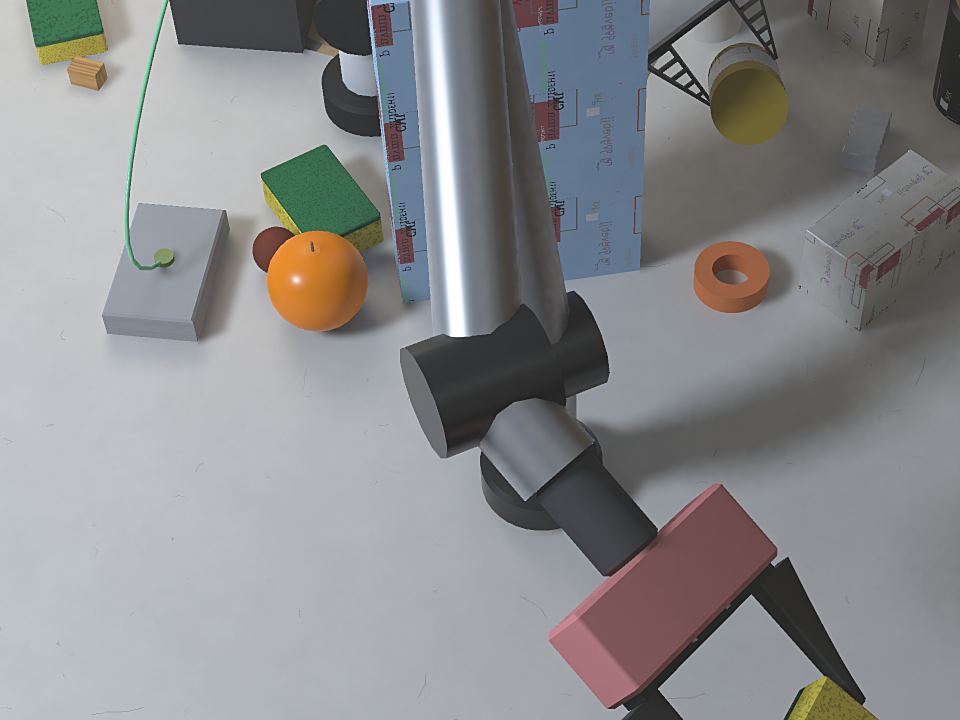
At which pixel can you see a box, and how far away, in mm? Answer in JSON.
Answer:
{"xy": [882, 240], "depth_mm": 1593}

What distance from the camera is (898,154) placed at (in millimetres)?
1746

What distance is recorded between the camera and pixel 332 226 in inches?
65.88

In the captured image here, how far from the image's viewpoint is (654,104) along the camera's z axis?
5.884 feet

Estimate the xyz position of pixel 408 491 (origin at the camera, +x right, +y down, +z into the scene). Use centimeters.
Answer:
(-5.5, 10.0, 155.2)

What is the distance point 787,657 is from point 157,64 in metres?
0.807

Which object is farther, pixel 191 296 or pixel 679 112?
pixel 679 112

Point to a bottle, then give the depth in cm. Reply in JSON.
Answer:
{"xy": [746, 94], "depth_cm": 157.4}

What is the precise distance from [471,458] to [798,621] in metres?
0.416

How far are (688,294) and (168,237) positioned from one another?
16.97 inches

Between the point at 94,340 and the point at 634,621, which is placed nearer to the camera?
the point at 634,621

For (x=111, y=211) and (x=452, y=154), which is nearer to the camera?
(x=452, y=154)

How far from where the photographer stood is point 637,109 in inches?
60.13

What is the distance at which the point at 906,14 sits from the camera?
1.784m

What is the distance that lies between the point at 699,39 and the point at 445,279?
72.8 centimetres

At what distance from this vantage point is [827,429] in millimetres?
1572

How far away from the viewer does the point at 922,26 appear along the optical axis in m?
1.814

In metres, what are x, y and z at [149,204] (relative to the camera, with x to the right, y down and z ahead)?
(-0.277, -0.130, 1.705)

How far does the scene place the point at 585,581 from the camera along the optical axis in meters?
1.497
